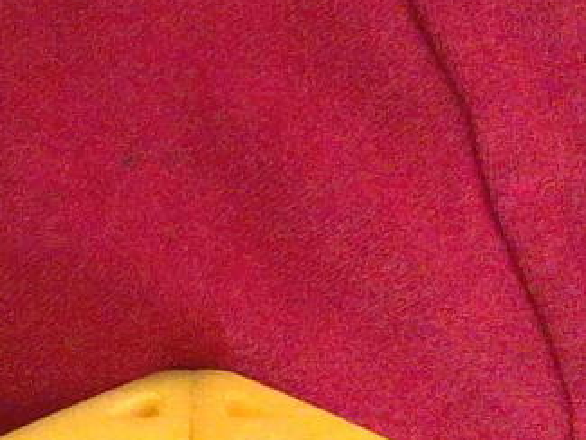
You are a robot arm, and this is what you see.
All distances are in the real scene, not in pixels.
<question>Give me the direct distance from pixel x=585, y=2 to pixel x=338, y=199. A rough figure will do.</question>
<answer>approx. 5 cm</answer>
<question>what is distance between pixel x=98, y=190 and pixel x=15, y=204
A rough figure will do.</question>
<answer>approx. 1 cm</answer>
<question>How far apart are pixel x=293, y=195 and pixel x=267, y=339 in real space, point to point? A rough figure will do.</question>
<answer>approx. 2 cm</answer>
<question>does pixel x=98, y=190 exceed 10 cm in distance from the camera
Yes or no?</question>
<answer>no</answer>
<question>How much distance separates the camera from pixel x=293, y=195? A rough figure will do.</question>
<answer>approx. 9 cm</answer>
